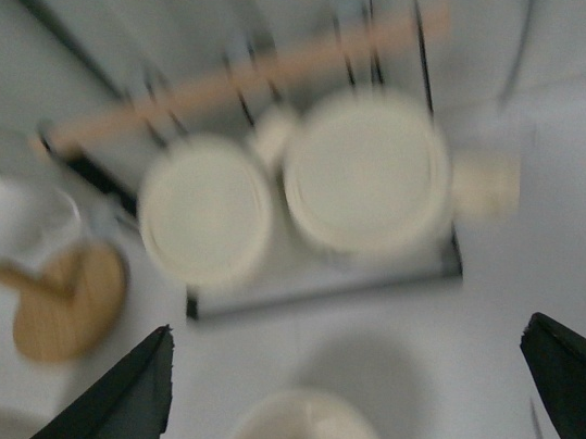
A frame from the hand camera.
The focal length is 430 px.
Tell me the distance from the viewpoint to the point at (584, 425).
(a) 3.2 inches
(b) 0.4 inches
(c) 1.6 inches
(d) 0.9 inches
(a)
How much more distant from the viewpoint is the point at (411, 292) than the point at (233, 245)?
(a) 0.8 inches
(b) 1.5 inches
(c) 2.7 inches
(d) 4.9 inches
(d)
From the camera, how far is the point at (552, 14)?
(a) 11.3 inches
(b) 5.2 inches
(a)
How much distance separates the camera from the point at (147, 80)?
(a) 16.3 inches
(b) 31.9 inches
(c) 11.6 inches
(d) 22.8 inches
(c)
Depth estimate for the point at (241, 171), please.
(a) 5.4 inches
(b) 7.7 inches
(b)
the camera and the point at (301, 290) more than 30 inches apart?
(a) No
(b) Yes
(a)
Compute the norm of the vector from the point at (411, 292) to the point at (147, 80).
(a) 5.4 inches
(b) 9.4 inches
(b)
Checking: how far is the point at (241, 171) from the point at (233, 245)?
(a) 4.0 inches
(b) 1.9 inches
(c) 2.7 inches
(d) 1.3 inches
(d)
